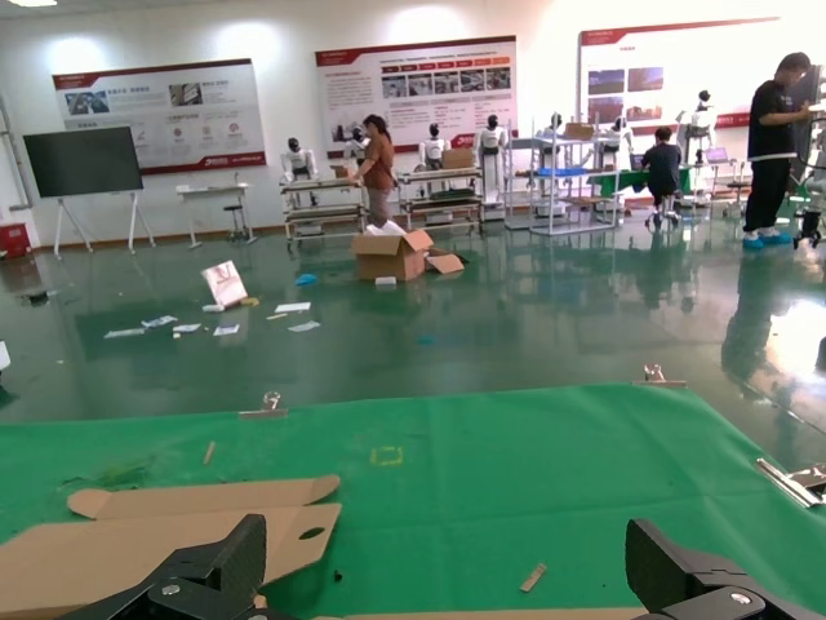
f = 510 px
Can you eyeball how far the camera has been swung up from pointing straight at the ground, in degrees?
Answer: 75 degrees
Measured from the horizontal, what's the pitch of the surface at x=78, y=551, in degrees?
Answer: 16 degrees
